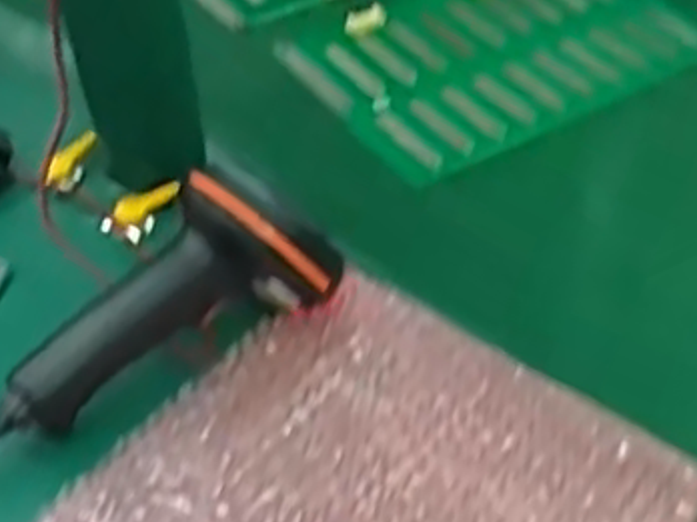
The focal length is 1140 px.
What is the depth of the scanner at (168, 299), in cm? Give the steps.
Edges: (261, 187), (45, 432)
True span ≈ 16.3 cm
Apparent span = √((261 − 45)² + (432 − 187)²) = 327 px
Depth = focal length × true span / apparent span = 1140 × 16.3 / 327 = 56.8 cm
